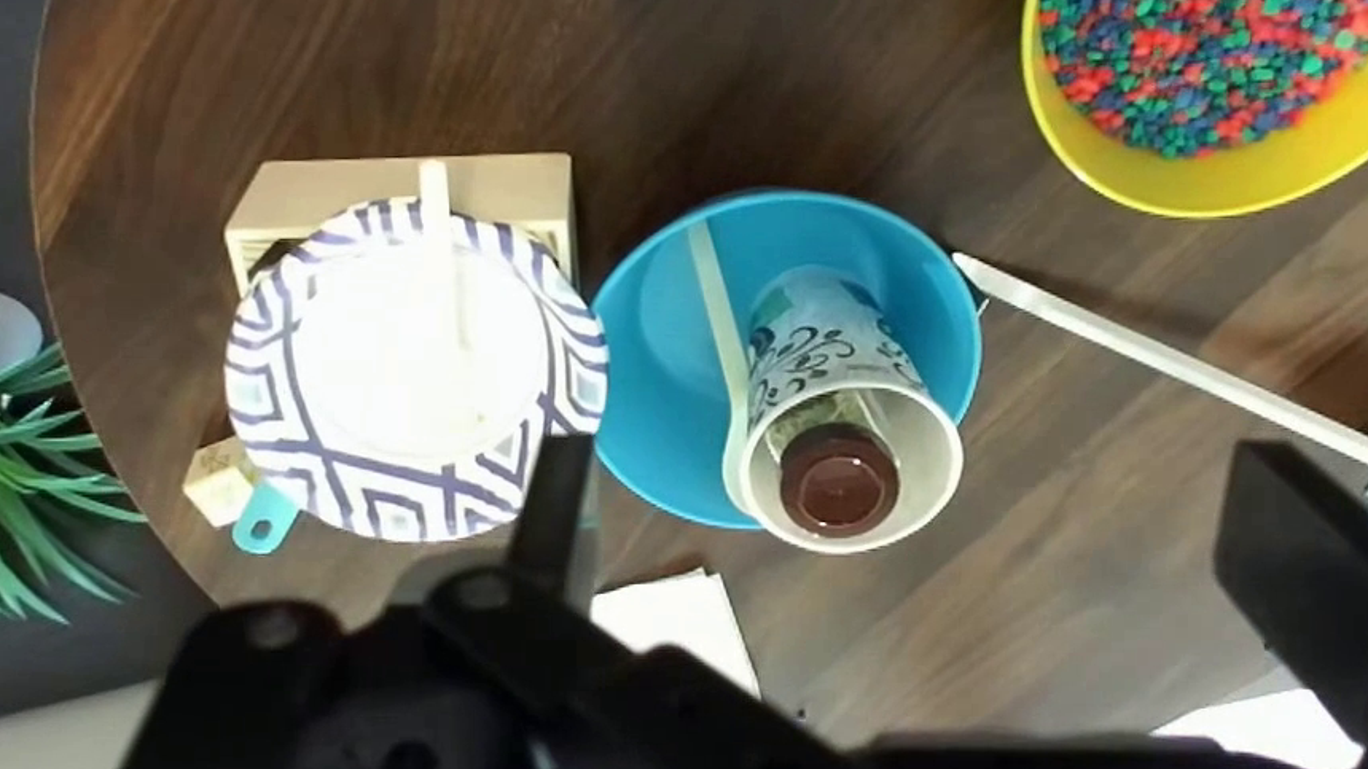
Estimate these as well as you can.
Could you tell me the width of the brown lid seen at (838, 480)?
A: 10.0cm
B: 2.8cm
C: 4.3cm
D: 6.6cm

C

